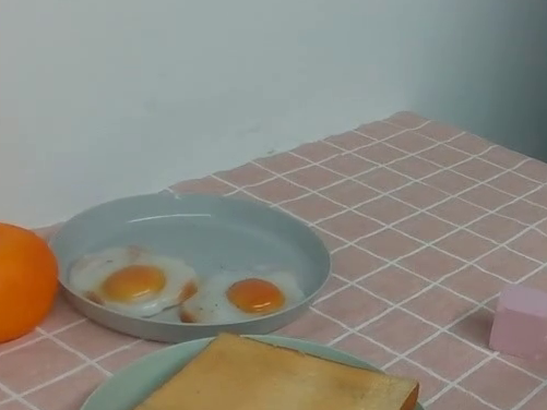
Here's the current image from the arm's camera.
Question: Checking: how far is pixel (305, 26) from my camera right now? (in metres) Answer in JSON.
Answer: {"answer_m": 0.874}

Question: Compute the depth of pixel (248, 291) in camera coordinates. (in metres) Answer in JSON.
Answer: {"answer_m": 0.669}

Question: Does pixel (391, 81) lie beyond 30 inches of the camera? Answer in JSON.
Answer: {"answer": true}

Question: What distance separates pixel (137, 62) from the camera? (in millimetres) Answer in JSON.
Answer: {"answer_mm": 757}

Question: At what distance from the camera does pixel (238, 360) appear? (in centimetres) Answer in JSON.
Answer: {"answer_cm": 52.6}

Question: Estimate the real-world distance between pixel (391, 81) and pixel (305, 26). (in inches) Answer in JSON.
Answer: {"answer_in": 6.1}

